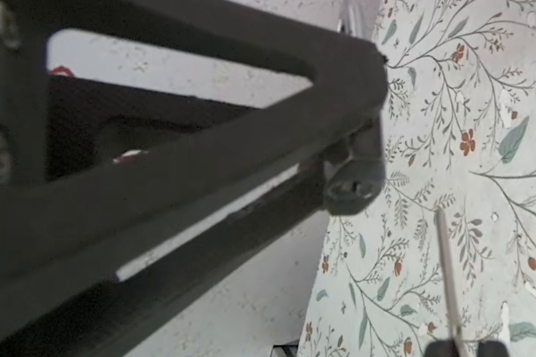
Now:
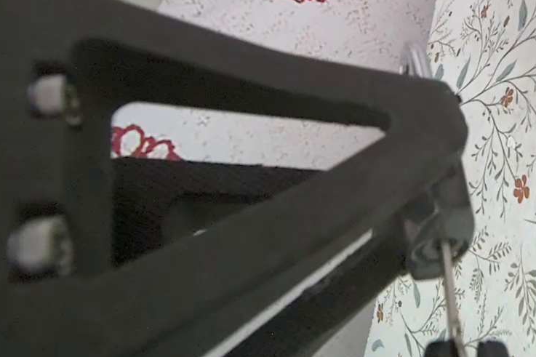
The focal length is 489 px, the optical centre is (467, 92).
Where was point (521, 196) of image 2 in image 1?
[467, 149]
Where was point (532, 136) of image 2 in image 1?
[480, 91]
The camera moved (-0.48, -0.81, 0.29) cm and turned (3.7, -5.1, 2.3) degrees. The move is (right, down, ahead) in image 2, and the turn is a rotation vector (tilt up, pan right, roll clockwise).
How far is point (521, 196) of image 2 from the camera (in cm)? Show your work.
In image 1: (467, 149)
Lens distortion: small, but non-square pixels can throw off triangulation
Depth ≈ 34.1 cm
